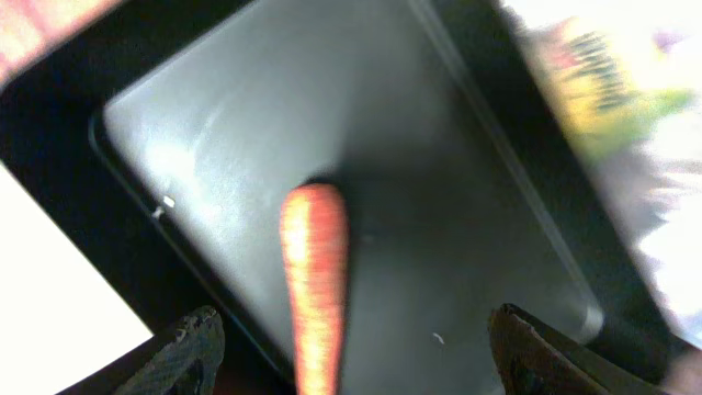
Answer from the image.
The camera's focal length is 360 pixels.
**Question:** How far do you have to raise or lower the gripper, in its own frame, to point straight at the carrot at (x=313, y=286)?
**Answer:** It's 0.037 m down.

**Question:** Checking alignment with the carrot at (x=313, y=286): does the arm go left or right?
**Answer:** Left.

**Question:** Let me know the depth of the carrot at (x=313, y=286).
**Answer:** It's roughly 0.165 m from the lens.

